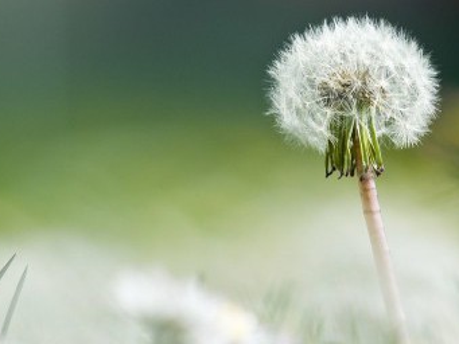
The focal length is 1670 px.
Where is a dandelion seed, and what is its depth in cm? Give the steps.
Location: (353, 92)
Opposite edges: (271, 89), (436, 96)
Apparent span = √((436 - 271)² + (96 - 89)²) = 165 px
Actual span ≈ 4.3 cm
Depth = focal length · actual span / apparent span = 1670 · 4.3 / 165 = 43.5 cm
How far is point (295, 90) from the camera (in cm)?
43.5
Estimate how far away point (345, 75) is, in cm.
42.8
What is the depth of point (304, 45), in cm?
44.6
